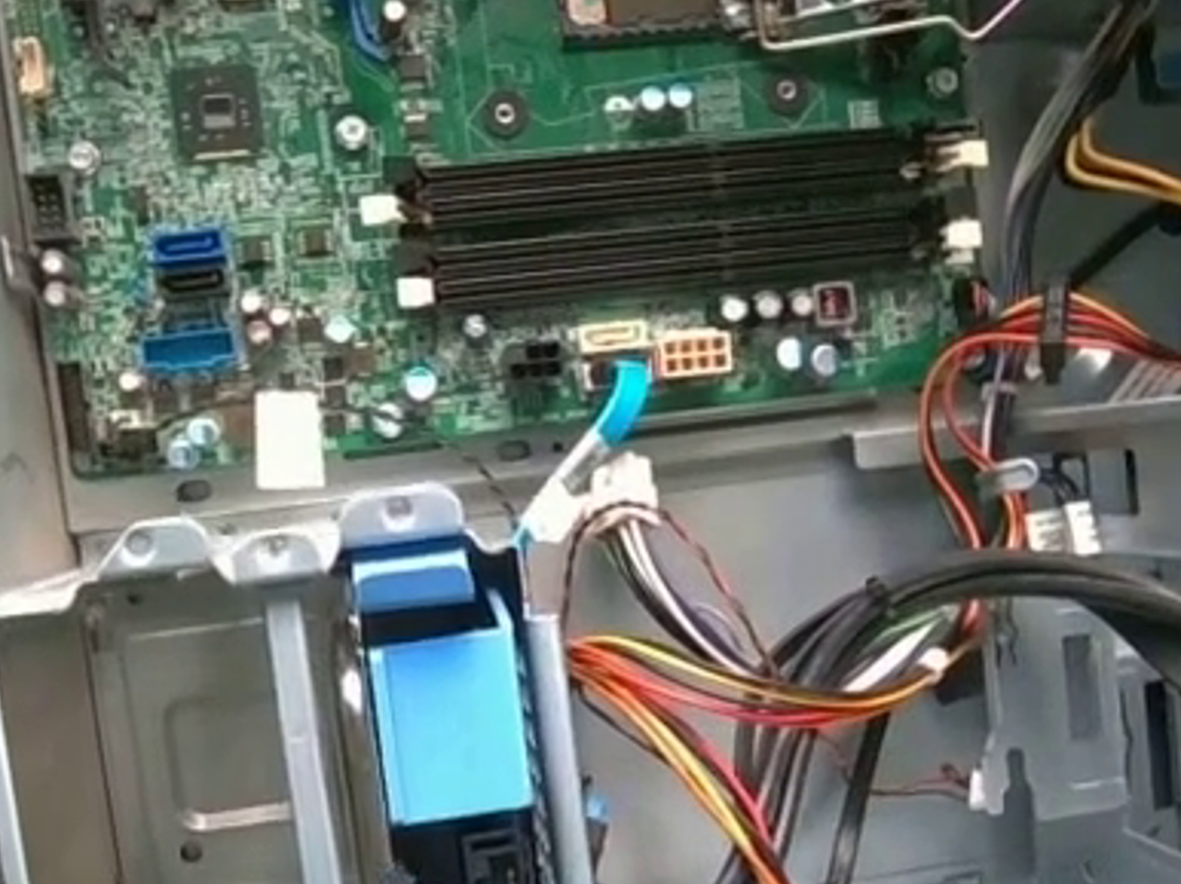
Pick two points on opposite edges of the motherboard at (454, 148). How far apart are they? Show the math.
Physical size ~ 24.2 cm
Endpoints: (22, 148), (974, 148)
Size in pixels = 974 - 22 = 952 px
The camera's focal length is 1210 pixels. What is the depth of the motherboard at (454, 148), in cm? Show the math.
Distance from the camera = focal length * physical size / size in pixels = 1210 * 24.2 / 952 = 30.8 cm
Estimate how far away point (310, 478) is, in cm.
25.6
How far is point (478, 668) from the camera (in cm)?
17.8
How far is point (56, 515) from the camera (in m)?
0.304
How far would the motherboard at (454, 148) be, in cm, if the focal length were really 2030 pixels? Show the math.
Distance from the camera = focal length * physical size / size in pixels = 2030 * 24.2 / 952 = 51.6 cm
